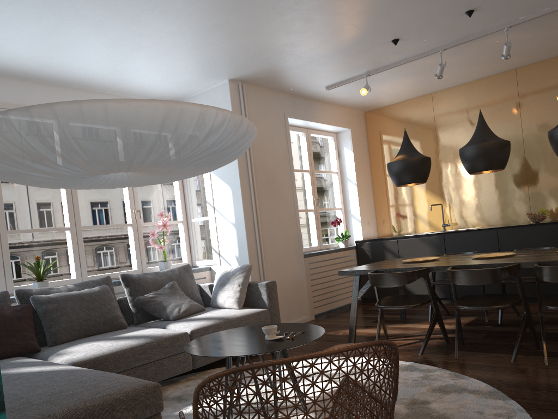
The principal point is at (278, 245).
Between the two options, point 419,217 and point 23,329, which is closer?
point 23,329

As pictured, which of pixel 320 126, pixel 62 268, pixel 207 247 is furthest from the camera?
pixel 207 247

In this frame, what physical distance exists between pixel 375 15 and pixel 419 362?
2.82 meters

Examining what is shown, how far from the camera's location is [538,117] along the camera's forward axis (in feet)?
19.0

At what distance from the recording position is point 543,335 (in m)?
3.37

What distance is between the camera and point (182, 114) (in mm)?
1958

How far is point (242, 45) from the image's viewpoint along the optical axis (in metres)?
4.28

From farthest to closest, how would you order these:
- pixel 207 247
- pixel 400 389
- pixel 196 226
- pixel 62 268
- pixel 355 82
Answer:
pixel 207 247
pixel 62 268
pixel 196 226
pixel 355 82
pixel 400 389

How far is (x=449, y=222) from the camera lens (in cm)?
661

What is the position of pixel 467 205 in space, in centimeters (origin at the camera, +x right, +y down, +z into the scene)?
(251, -53, 644)

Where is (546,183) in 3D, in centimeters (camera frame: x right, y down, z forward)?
(322, -75, 581)

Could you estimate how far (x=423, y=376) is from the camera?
3.26 meters

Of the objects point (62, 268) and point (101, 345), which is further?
point (62, 268)

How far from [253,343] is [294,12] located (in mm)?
2607

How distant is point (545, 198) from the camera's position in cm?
583

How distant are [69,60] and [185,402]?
10.1ft

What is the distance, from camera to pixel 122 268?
168ft

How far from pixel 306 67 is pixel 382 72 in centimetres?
99

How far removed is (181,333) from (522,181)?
15.2 feet

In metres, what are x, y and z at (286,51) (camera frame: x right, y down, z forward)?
(0.07, -1.83, 4.53)

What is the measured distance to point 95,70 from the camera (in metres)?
4.48

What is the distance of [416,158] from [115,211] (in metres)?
50.9

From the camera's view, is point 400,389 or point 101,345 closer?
point 400,389
